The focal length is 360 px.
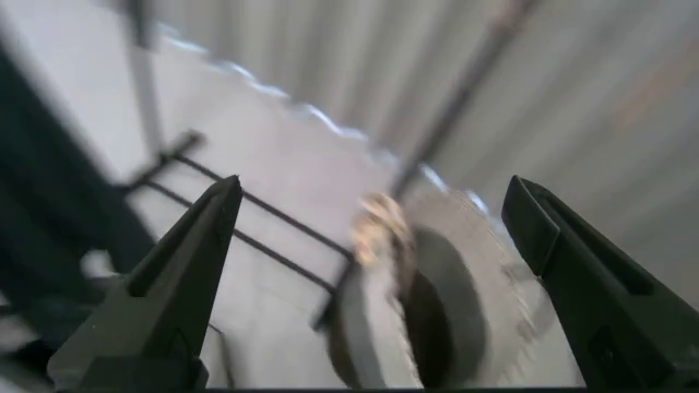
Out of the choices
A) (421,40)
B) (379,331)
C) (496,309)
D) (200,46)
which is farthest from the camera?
(200,46)

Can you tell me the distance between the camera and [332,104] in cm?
151.8

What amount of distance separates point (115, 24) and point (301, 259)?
136.7 cm

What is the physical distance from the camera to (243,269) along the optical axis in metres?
1.078

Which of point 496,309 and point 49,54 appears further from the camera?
point 49,54

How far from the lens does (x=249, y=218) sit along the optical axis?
118.2cm

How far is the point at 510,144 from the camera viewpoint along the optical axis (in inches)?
50.81

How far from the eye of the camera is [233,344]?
94.5 centimetres

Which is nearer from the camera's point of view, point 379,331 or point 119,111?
point 379,331

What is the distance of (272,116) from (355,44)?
0.467m

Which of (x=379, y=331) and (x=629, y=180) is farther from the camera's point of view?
(x=629, y=180)

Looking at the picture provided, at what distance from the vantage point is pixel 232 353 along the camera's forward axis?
36.67 inches

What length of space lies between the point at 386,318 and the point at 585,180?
3.323 feet

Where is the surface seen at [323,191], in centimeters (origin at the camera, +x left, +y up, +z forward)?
(8.9, 1.8, 135.2)

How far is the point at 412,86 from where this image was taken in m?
1.278

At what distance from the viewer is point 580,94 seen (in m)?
1.085

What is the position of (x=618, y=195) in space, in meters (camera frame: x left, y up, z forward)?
(-0.974, 0.000, 1.246)

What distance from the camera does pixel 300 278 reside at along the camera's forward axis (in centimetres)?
110.8

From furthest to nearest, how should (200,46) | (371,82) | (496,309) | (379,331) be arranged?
(200,46), (371,82), (496,309), (379,331)

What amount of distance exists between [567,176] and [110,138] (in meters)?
1.628

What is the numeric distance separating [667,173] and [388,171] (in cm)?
95.3

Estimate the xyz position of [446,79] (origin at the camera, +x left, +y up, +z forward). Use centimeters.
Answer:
(-34.6, 40.9, 122.5)
